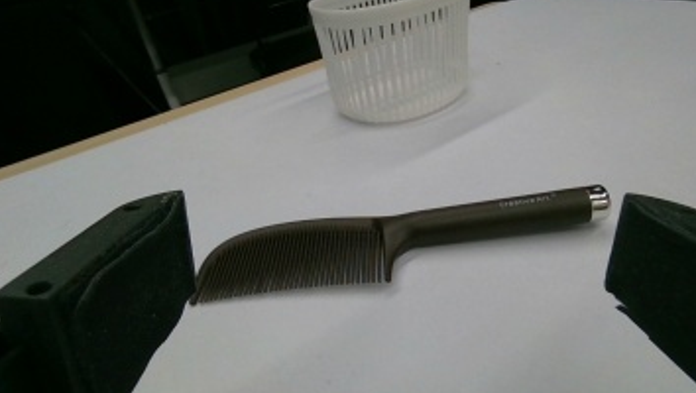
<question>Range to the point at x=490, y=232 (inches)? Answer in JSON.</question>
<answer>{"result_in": 8.5}</answer>
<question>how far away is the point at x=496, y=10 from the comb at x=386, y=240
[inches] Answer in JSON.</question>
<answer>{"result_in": 20.4}</answer>
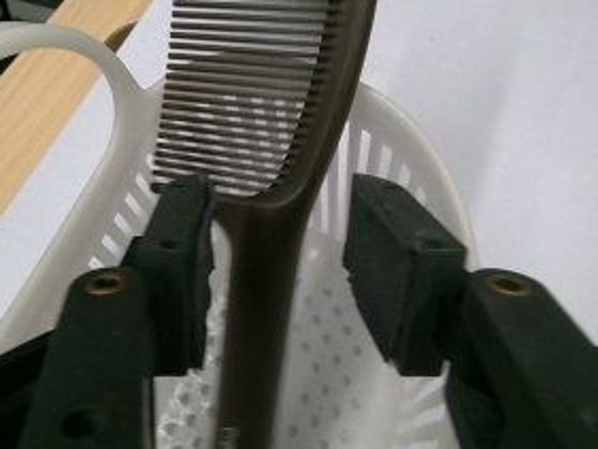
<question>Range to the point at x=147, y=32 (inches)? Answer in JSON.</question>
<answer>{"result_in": 10.5}</answer>
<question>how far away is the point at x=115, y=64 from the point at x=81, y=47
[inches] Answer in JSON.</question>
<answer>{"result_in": 0.4}</answer>
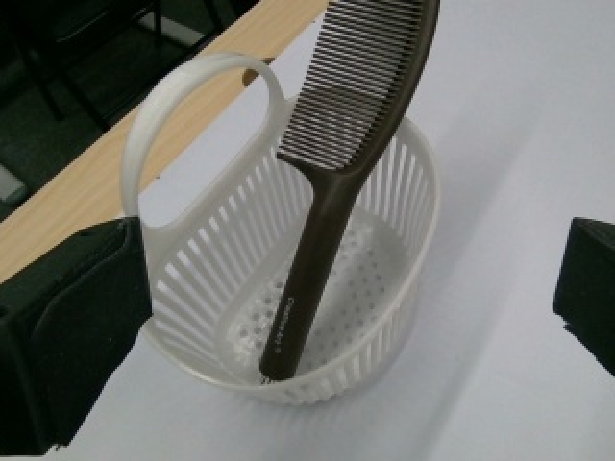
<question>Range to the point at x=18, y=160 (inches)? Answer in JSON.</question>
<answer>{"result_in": 51.7}</answer>
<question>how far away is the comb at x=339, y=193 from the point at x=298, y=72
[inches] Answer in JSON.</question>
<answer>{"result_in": 8.0}</answer>
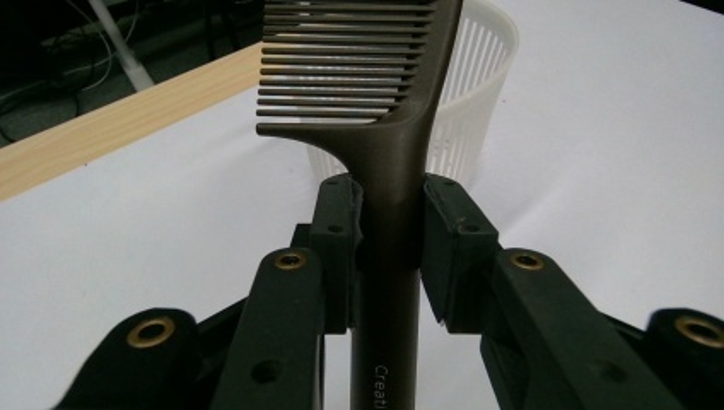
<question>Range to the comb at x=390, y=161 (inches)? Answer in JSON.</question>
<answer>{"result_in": 3.8}</answer>
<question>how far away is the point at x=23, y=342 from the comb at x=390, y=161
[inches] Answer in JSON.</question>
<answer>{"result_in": 9.4}</answer>
